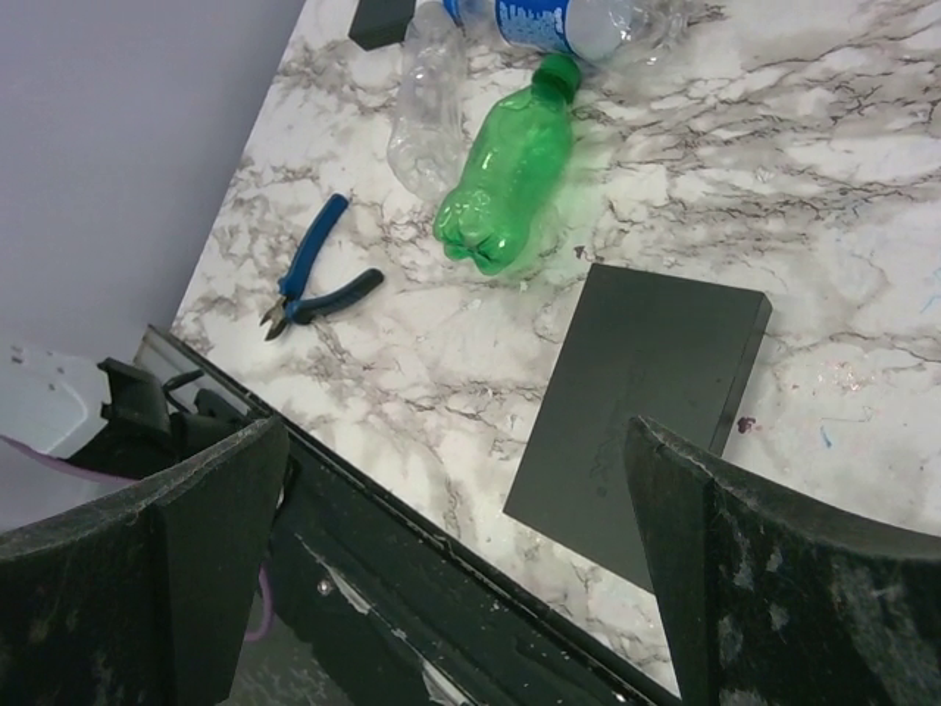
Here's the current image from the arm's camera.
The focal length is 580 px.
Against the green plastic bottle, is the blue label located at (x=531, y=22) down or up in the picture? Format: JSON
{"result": "up"}

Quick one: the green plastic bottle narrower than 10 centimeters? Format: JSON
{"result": true}

